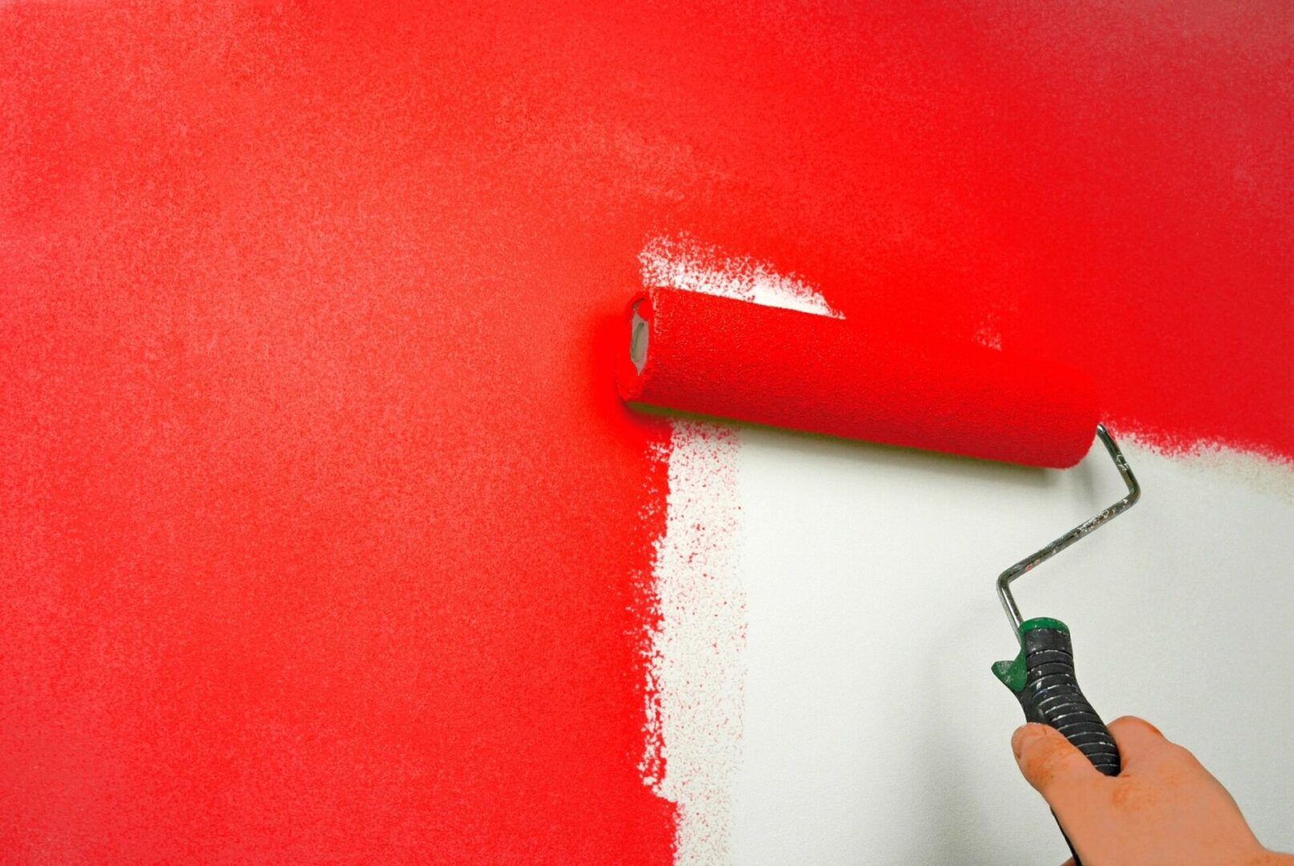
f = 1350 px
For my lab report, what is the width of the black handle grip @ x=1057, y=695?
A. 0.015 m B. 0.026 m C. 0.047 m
B.
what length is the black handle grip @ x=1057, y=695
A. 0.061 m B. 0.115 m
B.
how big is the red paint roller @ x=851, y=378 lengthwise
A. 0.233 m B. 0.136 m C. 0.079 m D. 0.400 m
A.
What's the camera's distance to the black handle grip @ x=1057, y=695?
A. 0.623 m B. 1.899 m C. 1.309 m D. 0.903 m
A.
